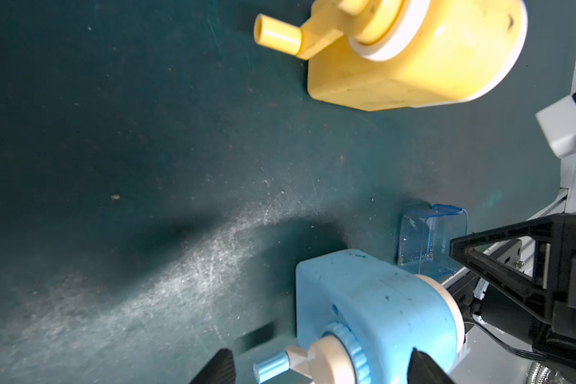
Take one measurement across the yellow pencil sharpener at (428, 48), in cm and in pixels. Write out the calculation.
Real size ≈ 10.4 cm
Edge pixels: (272, 48), (521, 48)
Size in pixels = 521 − 272 = 249 px
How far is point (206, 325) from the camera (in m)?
0.142
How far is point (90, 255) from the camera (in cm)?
10.9
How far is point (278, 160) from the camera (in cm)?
14.6
